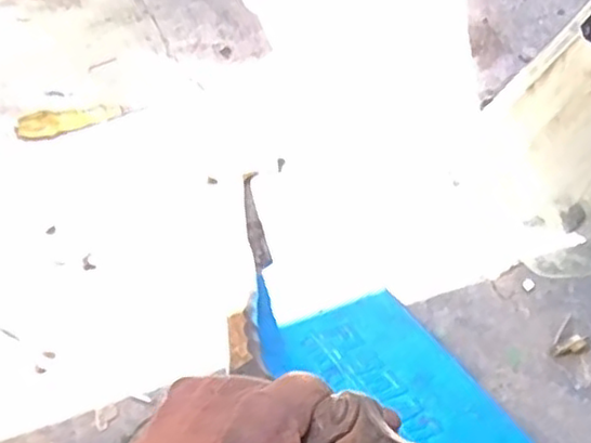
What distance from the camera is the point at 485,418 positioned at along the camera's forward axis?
62.4 cm

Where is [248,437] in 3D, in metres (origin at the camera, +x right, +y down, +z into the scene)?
(-0.014, 0.066, 0.225)

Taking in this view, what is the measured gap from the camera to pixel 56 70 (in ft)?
3.043

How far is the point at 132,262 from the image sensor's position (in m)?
0.769

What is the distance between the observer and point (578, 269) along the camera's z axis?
0.531 meters

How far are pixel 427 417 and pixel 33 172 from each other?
1.646 feet

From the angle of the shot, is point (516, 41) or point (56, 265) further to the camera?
point (516, 41)

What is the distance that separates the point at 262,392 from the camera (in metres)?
0.235

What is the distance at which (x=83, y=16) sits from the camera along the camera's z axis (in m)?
0.974

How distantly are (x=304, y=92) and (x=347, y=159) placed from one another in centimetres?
12.3

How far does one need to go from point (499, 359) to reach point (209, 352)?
284 millimetres

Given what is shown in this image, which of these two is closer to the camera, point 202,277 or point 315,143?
point 202,277

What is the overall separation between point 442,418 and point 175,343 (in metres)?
0.271

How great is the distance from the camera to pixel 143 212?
0.799m

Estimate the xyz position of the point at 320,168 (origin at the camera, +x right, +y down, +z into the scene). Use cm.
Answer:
(2.9, -6.0, 83.4)

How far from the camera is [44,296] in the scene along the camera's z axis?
0.750 meters

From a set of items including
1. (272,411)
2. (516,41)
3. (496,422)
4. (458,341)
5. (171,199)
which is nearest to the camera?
(272,411)

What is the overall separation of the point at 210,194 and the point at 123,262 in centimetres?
11.7

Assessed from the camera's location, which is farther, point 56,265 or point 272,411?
point 56,265

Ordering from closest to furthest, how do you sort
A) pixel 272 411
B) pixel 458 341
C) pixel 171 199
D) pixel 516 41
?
1. pixel 272 411
2. pixel 458 341
3. pixel 171 199
4. pixel 516 41

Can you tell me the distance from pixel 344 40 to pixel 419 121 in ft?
0.524

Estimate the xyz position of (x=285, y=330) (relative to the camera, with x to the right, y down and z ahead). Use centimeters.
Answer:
(-0.9, 10.1, 68.0)

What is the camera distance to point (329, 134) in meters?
0.845
